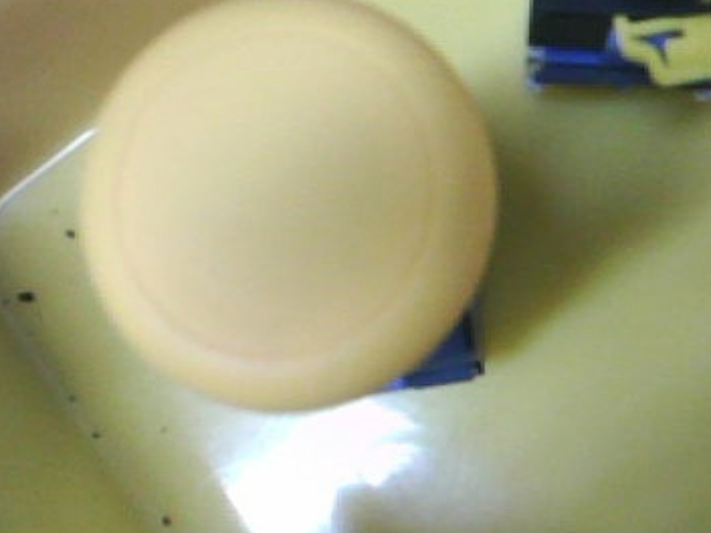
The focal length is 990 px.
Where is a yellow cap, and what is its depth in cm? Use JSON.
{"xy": [289, 196], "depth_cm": 8.8}
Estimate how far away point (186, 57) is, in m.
0.090
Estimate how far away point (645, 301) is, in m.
0.158
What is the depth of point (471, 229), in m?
0.087
